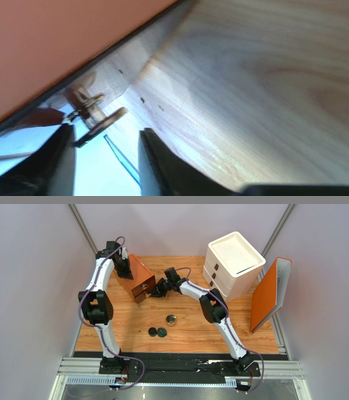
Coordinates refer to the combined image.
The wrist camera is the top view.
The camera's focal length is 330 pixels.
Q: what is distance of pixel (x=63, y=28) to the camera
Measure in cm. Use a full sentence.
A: The photo places pixel (x=63, y=28) at a depth of 7.1 centimeters.
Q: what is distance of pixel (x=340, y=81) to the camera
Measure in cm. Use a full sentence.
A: The photo places pixel (x=340, y=81) at a depth of 7.5 centimeters.
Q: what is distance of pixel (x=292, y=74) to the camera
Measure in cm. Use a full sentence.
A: The photo places pixel (x=292, y=74) at a depth of 8.6 centimeters.
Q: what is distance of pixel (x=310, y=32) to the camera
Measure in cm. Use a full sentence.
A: The photo places pixel (x=310, y=32) at a depth of 7.3 centimeters.
